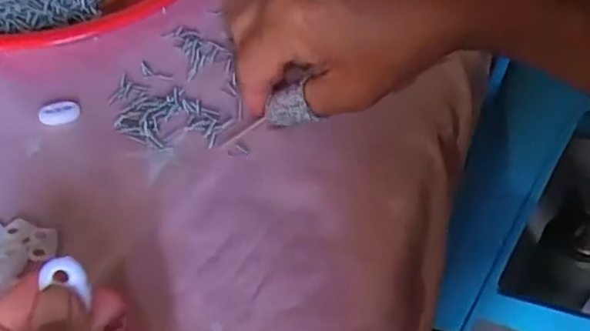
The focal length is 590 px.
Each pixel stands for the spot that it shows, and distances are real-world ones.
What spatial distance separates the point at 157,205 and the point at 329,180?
3.48 inches

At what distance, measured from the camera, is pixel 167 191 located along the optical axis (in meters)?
0.31

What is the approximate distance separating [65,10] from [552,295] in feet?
1.98

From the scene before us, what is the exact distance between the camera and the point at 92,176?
314mm

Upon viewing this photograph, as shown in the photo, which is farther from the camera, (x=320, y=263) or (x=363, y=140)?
(x=363, y=140)

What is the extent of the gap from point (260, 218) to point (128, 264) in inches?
2.61

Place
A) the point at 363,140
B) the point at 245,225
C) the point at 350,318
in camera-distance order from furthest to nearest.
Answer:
the point at 363,140
the point at 245,225
the point at 350,318

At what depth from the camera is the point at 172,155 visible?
0.32m

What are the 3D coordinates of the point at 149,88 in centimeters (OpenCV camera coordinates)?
(-8.9, -4.7, 36.2)

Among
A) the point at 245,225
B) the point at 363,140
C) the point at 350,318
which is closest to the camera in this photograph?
the point at 350,318

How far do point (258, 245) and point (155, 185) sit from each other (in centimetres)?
6.9

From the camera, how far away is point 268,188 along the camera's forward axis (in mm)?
305

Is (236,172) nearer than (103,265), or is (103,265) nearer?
(103,265)

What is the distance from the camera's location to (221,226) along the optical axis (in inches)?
11.41

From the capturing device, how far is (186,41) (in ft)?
1.29

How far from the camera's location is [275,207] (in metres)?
0.30

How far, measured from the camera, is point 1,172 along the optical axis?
0.32m

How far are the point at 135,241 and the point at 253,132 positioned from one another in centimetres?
9.1

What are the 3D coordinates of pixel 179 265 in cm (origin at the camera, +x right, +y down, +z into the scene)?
(-5.3, 4.6, 27.4)

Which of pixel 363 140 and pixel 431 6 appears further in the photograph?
pixel 363 140

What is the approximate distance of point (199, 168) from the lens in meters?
0.32

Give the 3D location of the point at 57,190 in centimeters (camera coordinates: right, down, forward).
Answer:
(-12.3, 1.3, 30.7)

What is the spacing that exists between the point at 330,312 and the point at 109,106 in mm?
184
